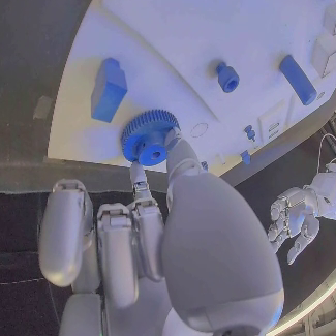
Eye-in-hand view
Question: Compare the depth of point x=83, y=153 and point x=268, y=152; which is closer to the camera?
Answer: point x=83, y=153

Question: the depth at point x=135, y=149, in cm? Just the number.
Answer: 13.3

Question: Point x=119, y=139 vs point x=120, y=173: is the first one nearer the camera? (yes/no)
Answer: yes

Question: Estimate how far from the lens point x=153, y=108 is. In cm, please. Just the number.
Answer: 12.1

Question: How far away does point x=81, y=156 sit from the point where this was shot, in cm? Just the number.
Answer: 13.0

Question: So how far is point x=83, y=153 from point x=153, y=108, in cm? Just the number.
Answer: 7.9

